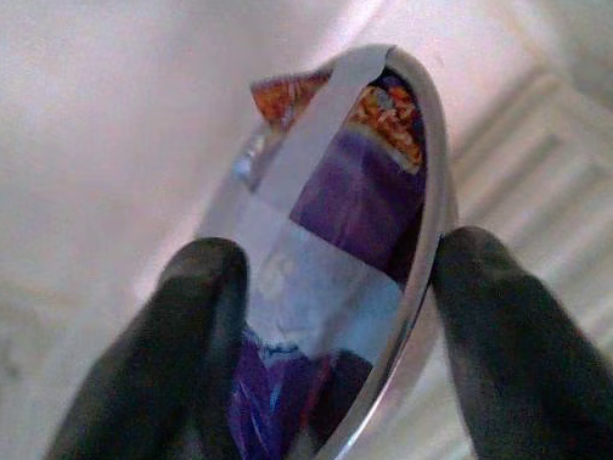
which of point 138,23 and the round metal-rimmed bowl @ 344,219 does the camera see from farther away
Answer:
Point 138,23 is more distant.
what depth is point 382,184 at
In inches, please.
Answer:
About 4.9 in.
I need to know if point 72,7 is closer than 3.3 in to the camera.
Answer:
No.
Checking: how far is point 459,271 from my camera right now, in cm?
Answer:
Estimated at 8.5 cm.
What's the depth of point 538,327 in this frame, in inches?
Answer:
Looks like 2.6 in.
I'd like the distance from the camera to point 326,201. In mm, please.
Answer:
Somewhere near 132 mm.
